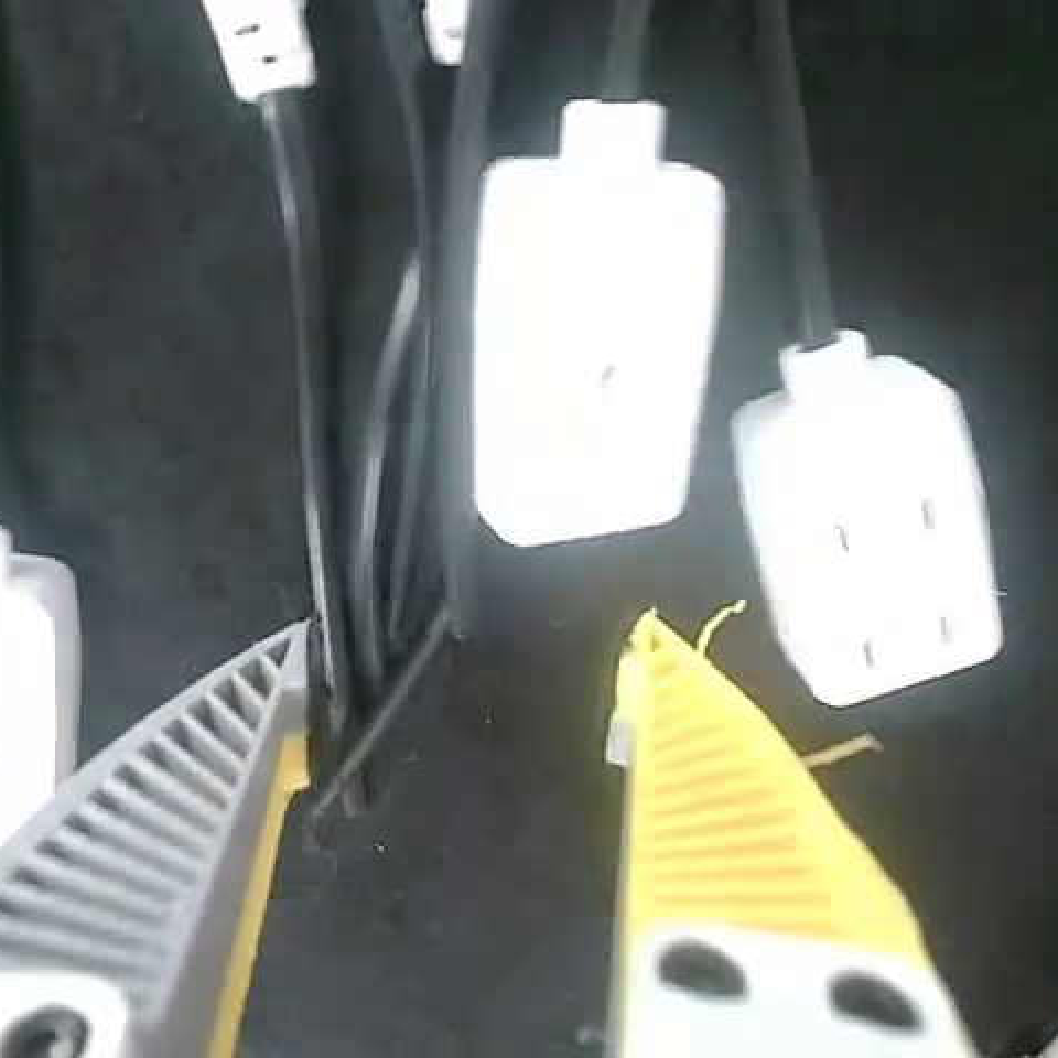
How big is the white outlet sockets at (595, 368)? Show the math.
True span: about 5.6 cm
Endpoints: (590, 539), (604, 102)
Apparent span = sqrt((604 - 590)^2 + (539 - 102)^2) = 437 px
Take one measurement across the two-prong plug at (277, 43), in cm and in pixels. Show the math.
True span: about 1.1 cm
Endpoints: (220, 52), (310, 39)
Apparent span = sqrt((310 - 220)^2 + (52 - 39)^2) = 91 px
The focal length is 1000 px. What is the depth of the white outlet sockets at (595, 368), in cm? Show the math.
Distance = focal length * true span / apparent span = 1000 * 5.6 / 437 = 12.8 cm
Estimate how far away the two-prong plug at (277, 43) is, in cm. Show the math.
Distance = focal length * true span / apparent span = 1000 * 1.1 / 91 = 12.1 cm
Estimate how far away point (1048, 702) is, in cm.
18.0
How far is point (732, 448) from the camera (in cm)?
15.7
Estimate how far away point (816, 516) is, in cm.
14.7
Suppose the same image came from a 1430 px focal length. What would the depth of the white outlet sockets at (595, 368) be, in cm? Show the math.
Distance = focal length * true span / apparent span = 1430 * 5.6 / 437 = 18.3 cm
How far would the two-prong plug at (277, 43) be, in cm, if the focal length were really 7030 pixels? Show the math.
Distance = focal length * true span / apparent span = 7030 * 1.1 / 91 = 85.0 cm
